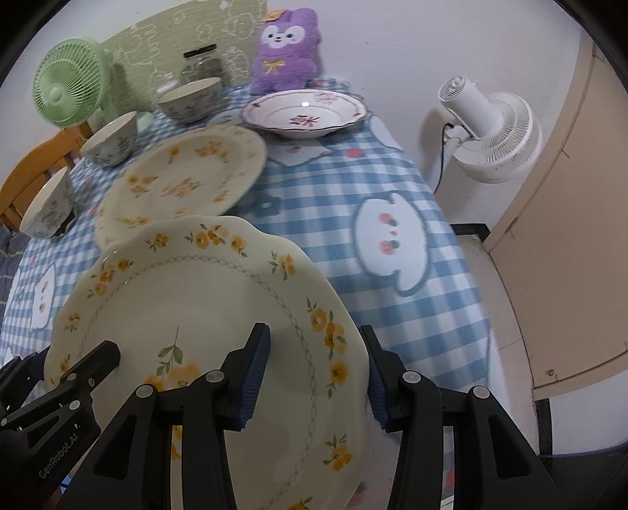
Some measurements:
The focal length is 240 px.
Input: I'm trying to figure out if the white fan at (x=490, y=130) or the spot at (x=412, y=267) is closer to the camera. Which?
Output: spot at (x=412, y=267)
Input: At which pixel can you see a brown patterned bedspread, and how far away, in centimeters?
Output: Can't see any brown patterned bedspread.
